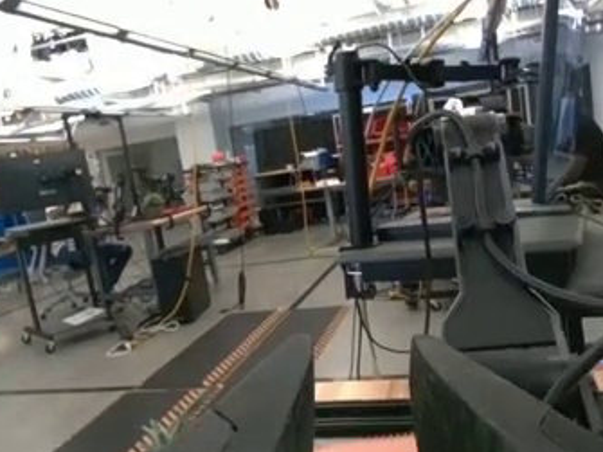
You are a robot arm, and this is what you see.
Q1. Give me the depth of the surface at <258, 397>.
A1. 8 cm

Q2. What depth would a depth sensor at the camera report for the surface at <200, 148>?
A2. 580 cm

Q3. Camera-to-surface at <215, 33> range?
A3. 524 cm

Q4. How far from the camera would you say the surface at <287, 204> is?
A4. 601 cm

